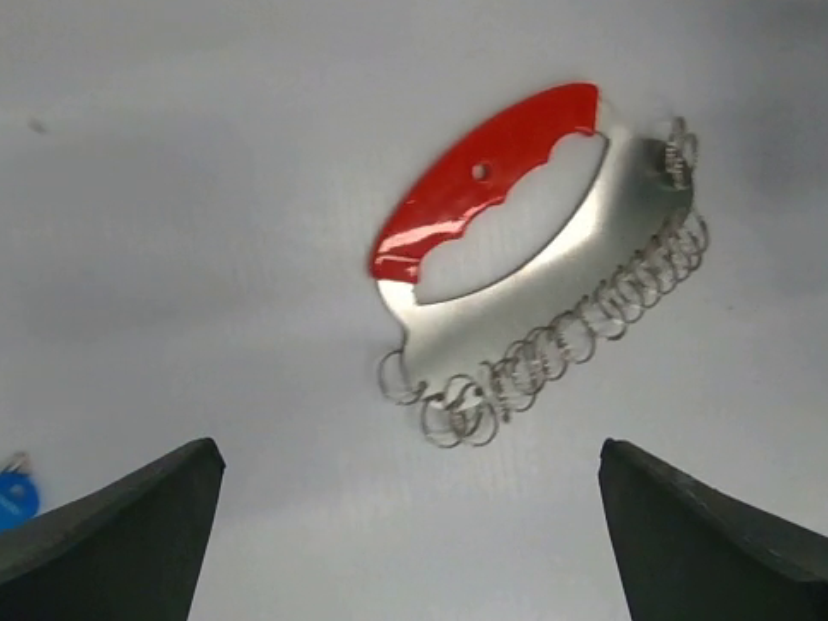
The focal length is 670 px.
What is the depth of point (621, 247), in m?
0.29
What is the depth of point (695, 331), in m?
0.30
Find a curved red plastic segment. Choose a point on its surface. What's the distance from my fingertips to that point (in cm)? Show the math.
Where the fingertips would meet: at (406, 452), depth ≈ 14.9 cm
Curved red plastic segment: at (481, 168), depth ≈ 26.6 cm
Ahead = object depth - fingertip depth = 26.6 - 14.9 = 11.7 cm
Right of the fingertips ≈ 2.8 cm
Down from the fingertips ≈ -9.9 cm
Distance = √(ahead² + right² + down²) = √(11.7² + 2.8² + (-9.9)²) = 15.6 cm
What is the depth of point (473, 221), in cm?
27.0
